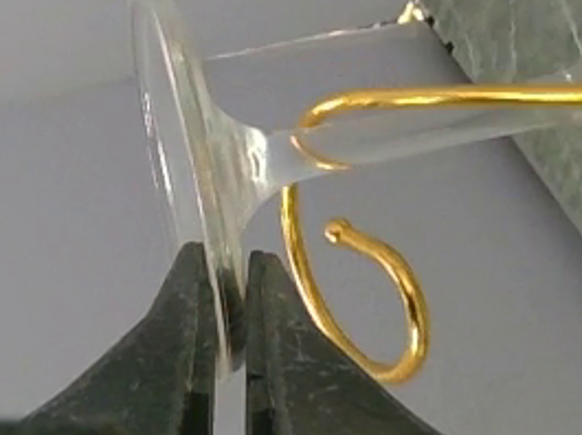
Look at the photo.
farther from camera: the spot at (x=12, y=308) or the spot at (x=389, y=425)?
spot at (x=12, y=308)
What's the distance from my viewpoint to the spot at (x=71, y=130), in cm? Leave out the unit.
57.7
How far back from the lens is the spot at (x=312, y=339), in cm? Leave out the unit.
10.2
From where this photo was taken, how far away is the spot at (x=146, y=157), in cm? Leave out the unit.
58.0
how far apart the spot at (x=146, y=157) and the spot at (x=490, y=47)
Give it in cm. Leave out the unit.
25.8
Report the point-to-point distance between the spot at (x=312, y=339) and the spot at (x=174, y=299). Give it in cm. Leave out the unit.
2.1
